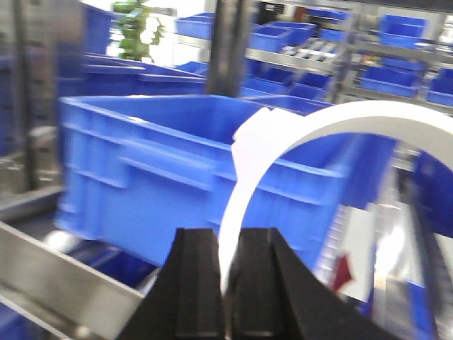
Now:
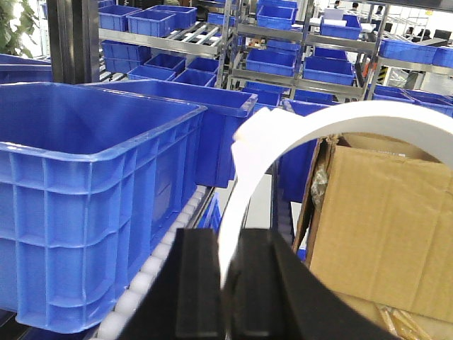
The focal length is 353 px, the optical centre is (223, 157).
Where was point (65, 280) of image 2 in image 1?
hidden
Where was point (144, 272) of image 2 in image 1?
hidden
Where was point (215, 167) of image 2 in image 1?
[359, 188]
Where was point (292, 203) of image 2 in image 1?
[440, 236]
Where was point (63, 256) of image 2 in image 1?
hidden
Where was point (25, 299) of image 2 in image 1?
hidden
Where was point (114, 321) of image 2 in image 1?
hidden
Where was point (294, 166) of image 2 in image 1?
[448, 197]
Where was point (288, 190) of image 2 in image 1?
[437, 221]
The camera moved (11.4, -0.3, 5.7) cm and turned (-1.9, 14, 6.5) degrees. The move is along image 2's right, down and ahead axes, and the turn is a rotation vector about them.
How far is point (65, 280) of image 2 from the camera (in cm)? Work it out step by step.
In image 1: hidden, so can't triangulate
Estimated depth ~ 30.8 cm
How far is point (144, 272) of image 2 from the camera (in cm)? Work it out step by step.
In image 1: hidden, so can't triangulate
Estimated depth ~ 43.2 cm
